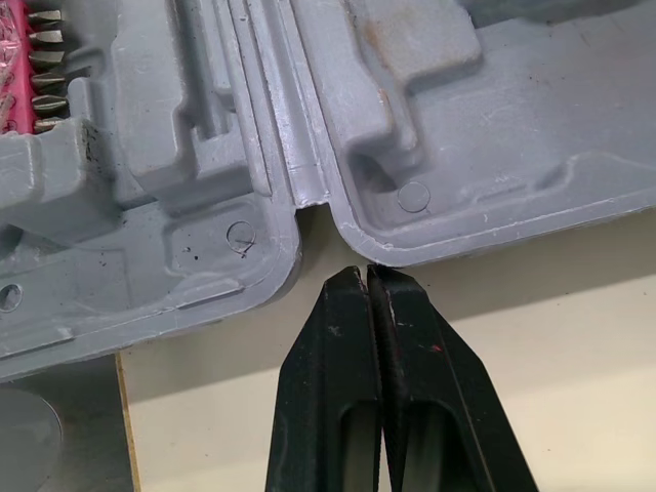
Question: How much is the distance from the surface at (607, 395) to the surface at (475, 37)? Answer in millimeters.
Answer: 93 millimeters.

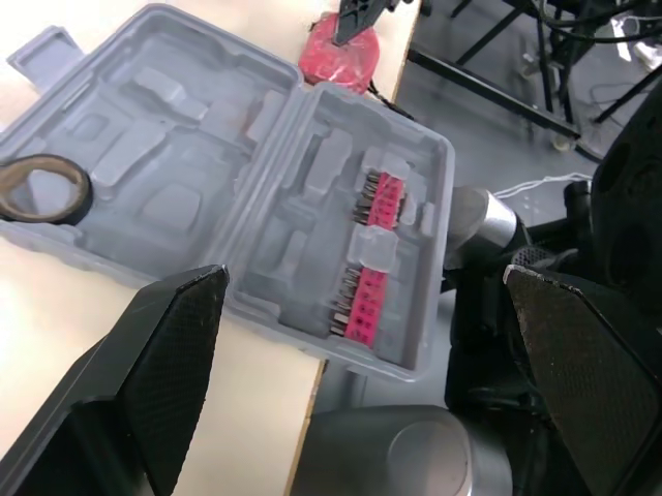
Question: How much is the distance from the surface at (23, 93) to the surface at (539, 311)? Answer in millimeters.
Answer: 285 millimeters.

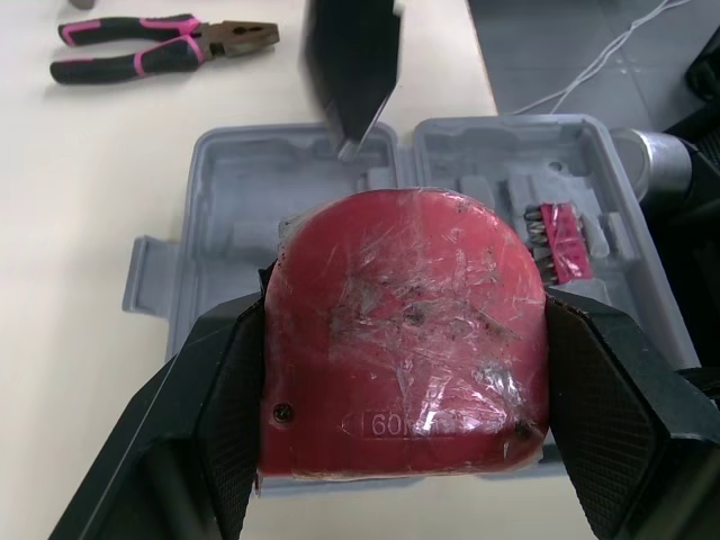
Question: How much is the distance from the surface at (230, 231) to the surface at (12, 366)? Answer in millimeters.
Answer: 126 millimeters.

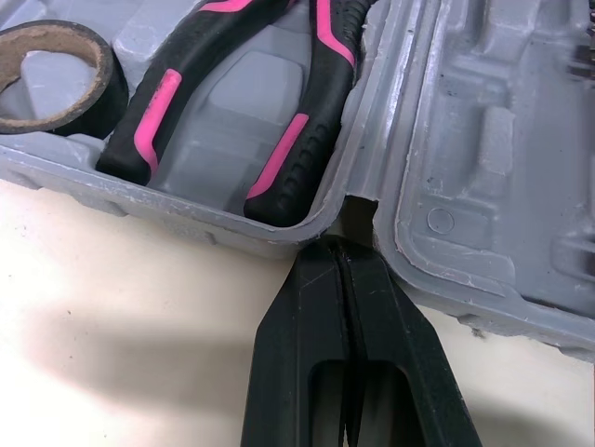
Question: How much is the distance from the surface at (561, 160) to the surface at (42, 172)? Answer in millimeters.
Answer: 144 millimeters.

